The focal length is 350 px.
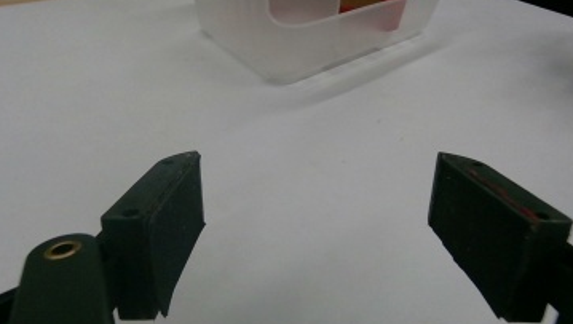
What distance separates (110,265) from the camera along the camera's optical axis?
0.07m

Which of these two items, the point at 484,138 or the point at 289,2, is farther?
the point at 289,2

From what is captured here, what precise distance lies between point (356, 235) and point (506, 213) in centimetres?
11.3

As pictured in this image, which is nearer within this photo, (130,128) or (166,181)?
(166,181)

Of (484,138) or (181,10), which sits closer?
(484,138)

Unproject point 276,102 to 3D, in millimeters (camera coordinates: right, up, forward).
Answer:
(-7, 44, 257)

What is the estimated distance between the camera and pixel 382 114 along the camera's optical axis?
260 mm

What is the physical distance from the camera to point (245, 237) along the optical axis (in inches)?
6.88

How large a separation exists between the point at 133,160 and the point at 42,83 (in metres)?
0.11

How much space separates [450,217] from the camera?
0.299 ft

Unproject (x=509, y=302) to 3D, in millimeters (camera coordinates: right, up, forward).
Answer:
(46, -29, 72)

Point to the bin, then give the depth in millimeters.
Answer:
[265, 42], 249 millimeters

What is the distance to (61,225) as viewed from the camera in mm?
169

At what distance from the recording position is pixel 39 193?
0.18 metres

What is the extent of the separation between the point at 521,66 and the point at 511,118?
0.345ft

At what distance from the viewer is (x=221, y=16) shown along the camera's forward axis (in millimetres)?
283

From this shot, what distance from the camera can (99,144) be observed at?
0.688ft

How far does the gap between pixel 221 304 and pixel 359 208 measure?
0.09 m
